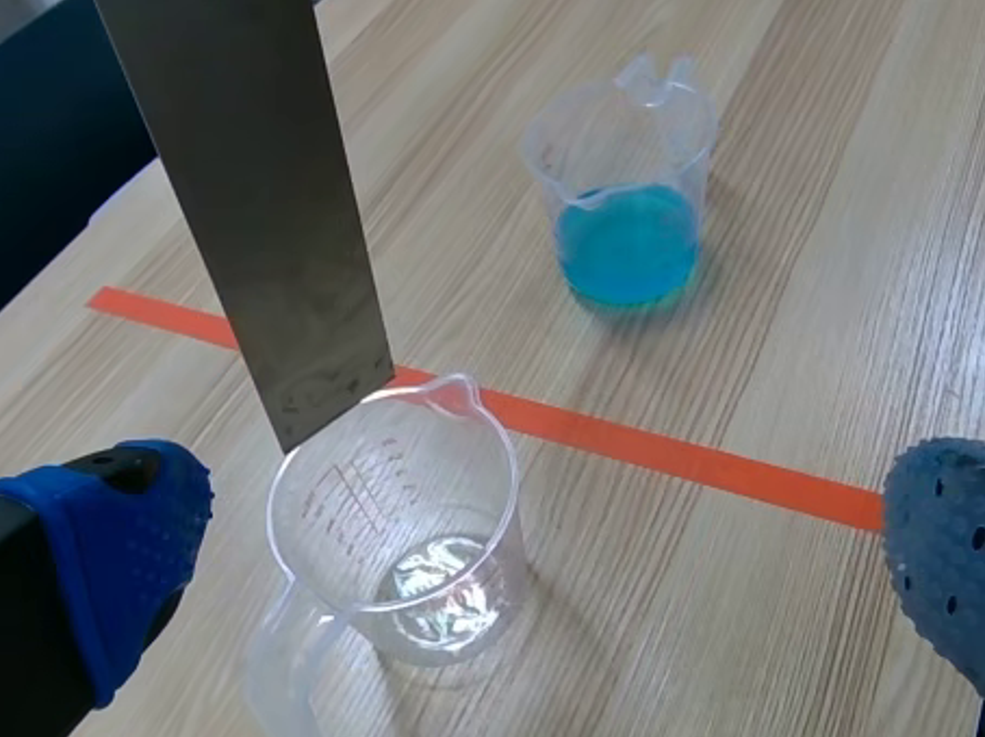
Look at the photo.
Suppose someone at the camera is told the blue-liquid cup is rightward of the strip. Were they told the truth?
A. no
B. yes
A.
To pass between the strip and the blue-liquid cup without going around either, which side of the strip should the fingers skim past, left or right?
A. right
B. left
B.
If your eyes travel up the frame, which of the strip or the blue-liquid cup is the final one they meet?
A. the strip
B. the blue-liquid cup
B.
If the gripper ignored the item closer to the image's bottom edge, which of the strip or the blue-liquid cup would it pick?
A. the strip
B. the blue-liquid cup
B.
